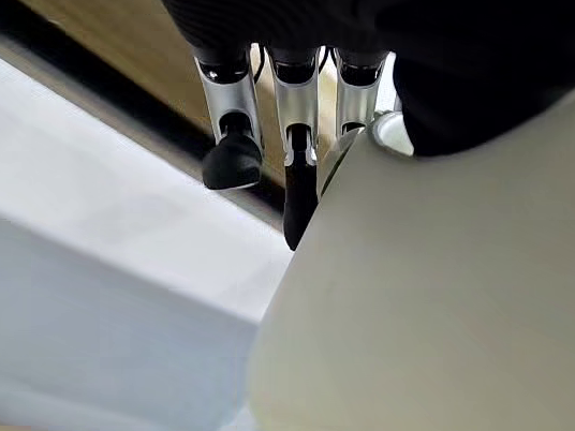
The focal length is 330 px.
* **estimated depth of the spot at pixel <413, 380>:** 60 millimeters.
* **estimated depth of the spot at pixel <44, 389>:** 367 millimeters.
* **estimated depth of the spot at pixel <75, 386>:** 380 millimeters.
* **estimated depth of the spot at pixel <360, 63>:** 127 millimeters.
